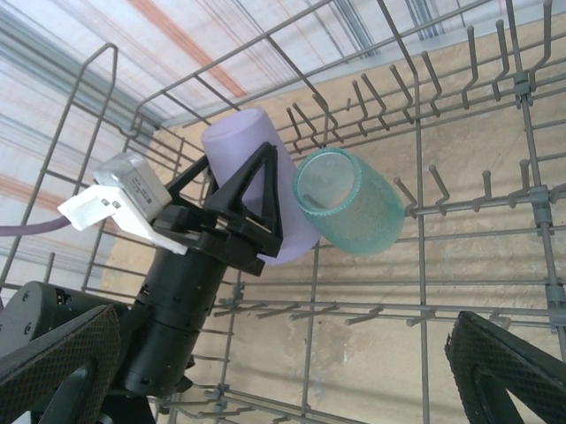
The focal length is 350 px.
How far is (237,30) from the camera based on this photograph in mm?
521

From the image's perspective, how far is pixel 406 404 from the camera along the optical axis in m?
0.299

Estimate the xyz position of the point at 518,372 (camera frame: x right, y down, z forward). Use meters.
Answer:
(0.047, 0.032, 0.069)

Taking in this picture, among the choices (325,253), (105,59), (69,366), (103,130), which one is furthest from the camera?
(103,130)

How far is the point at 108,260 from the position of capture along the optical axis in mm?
719

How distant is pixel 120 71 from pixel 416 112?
582mm

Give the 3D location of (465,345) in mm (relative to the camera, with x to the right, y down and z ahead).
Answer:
(46, 34, 87)

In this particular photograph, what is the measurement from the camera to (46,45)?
65.2cm

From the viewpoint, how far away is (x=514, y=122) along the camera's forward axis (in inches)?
12.99

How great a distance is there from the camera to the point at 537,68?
1.057 ft

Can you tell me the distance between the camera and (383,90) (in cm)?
44.3

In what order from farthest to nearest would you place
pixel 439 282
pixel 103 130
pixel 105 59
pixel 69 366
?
pixel 103 130 → pixel 105 59 → pixel 439 282 → pixel 69 366

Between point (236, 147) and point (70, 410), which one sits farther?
point (236, 147)

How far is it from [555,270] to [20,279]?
2.640ft

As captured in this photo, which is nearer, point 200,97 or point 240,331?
point 240,331

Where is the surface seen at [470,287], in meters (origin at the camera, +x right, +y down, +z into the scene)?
(0.166, 0.068, 0.302)

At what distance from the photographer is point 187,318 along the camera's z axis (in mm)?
256

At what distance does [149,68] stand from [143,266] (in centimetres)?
37.3

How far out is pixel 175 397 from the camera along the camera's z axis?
17.69 inches

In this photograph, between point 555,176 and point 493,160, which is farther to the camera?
point 493,160

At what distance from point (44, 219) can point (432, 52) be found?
73.0cm

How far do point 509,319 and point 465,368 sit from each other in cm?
23.6

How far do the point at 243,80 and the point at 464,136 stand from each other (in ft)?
1.338
